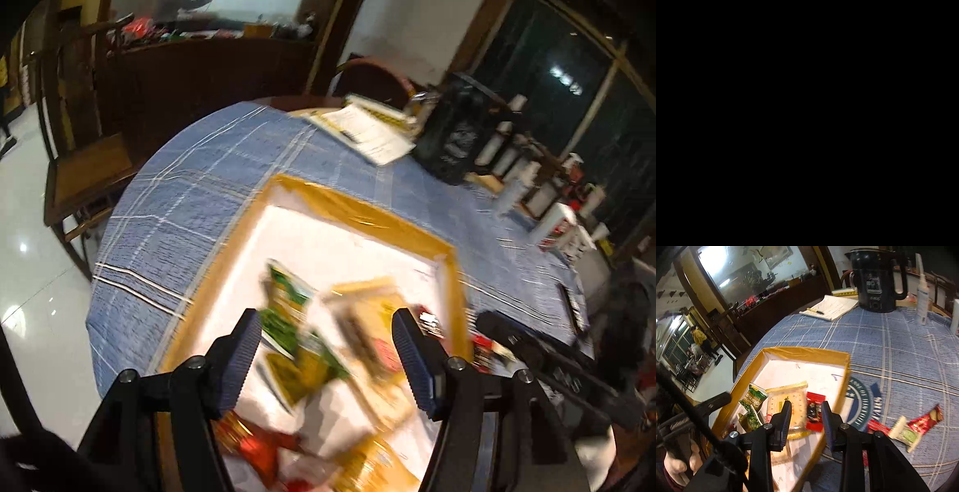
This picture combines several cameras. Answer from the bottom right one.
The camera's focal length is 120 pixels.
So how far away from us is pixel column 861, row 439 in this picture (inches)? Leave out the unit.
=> 2.6
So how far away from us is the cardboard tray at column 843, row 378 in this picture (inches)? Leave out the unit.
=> 6.3
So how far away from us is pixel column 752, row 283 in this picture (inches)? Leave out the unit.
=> 36.2
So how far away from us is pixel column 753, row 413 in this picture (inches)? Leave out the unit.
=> 7.6
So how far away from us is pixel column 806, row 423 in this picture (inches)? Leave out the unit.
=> 6.2
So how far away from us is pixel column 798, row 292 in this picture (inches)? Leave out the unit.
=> 45.1
